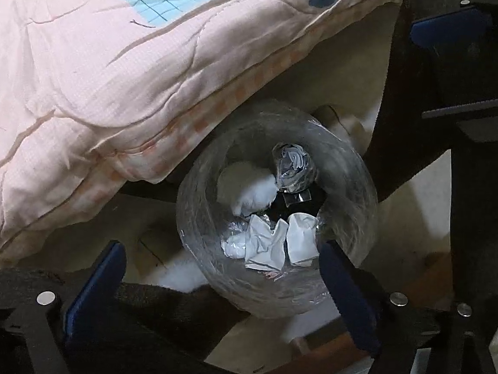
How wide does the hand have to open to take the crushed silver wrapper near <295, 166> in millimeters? 59
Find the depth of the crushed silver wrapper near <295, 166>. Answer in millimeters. 382
